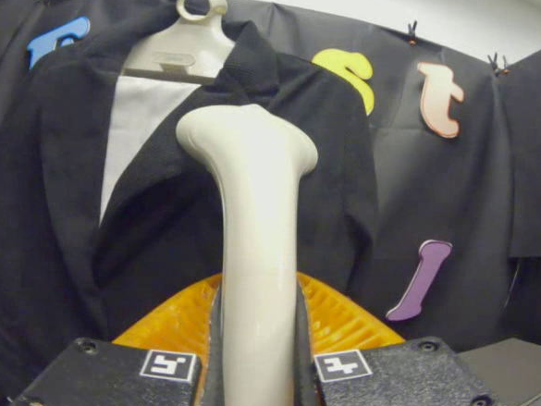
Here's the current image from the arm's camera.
1. Pick the farther one: the garment steamer near (252,262) or the black jacket near (182,207). Answer in a sentence.
For the garment steamer near (252,262) versus the black jacket near (182,207), the deeper object is the black jacket.
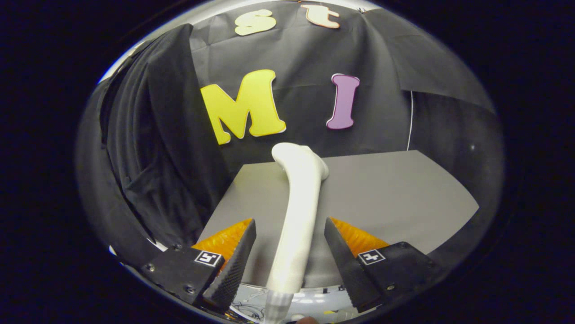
2. Pick the farther one: the grey table near (395,198) or the surface at (290,237). Answer in a sentence.
For the grey table near (395,198) versus the surface at (290,237), the deeper object is the grey table near (395,198).
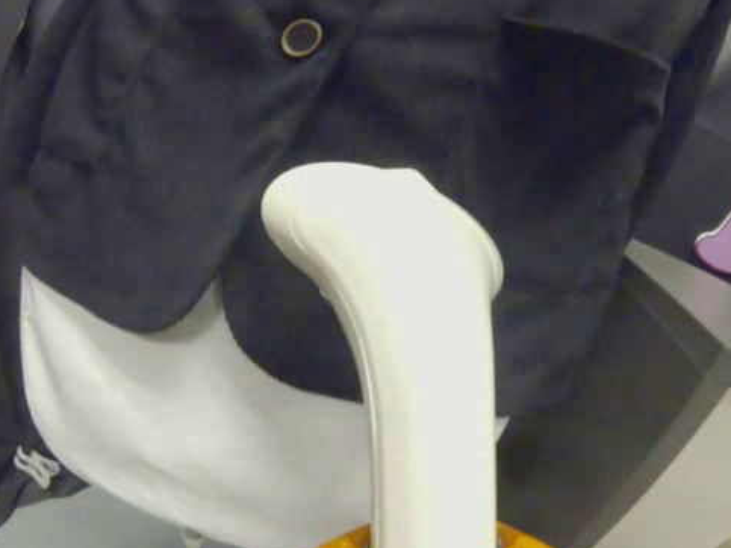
3. Pick the farther one: the chest pocket near (580,85) or the surface at (250,314). Answer in a sentence.
For the chest pocket near (580,85) versus the surface at (250,314), the deeper object is the surface at (250,314).
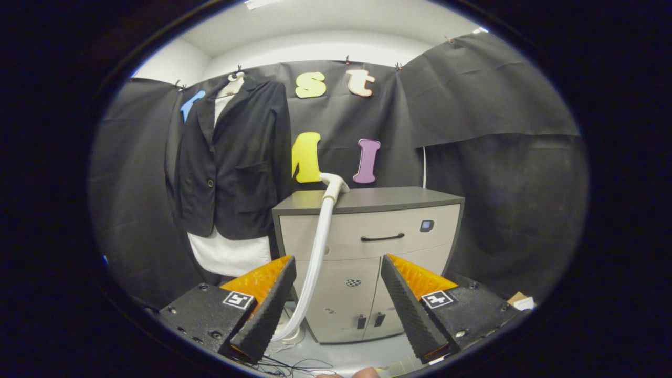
4. Pick the farther one: the black jacket near (231,163) or the white steamer hose near (318,252). Answer in a sentence.
For the black jacket near (231,163) versus the white steamer hose near (318,252), the deeper object is the black jacket.
